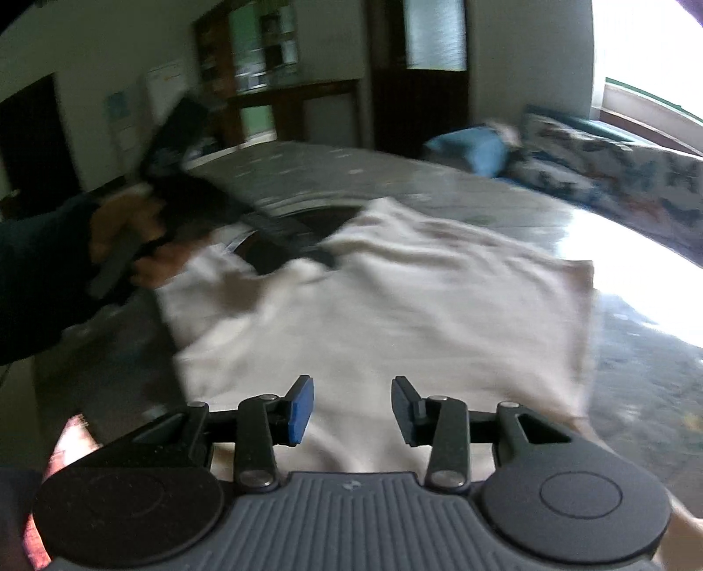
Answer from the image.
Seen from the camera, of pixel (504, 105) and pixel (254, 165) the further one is pixel (504, 105).
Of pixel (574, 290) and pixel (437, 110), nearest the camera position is pixel (574, 290).
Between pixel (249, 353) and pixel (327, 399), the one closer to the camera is pixel (327, 399).
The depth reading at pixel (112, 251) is 21 cm.
